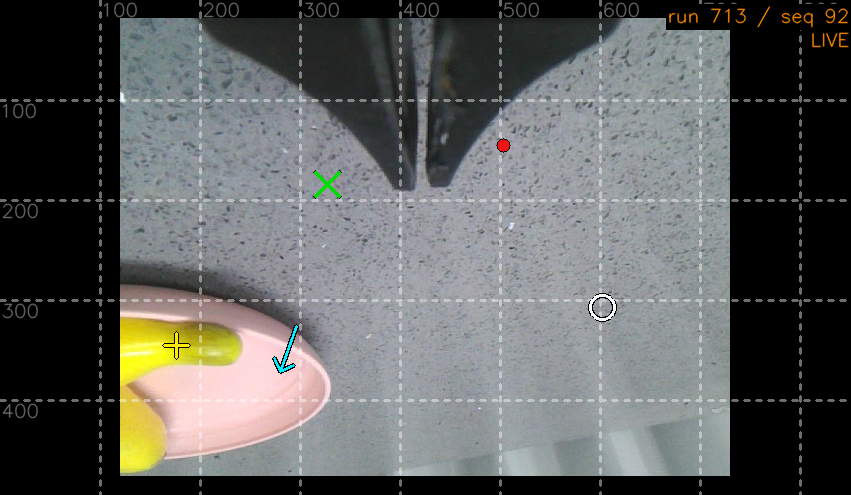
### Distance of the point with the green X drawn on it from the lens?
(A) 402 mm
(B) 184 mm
B

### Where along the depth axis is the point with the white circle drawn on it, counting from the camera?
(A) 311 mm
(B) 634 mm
A

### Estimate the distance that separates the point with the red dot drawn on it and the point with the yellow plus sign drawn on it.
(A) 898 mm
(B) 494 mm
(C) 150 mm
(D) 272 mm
C

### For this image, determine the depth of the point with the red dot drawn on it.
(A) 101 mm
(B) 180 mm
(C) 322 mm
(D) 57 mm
B

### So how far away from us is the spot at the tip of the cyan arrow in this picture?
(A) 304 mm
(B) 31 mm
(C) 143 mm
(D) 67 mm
A

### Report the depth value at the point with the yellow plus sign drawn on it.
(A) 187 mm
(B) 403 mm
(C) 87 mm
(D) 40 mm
A

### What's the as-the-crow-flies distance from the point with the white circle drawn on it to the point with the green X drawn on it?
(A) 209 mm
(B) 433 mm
A

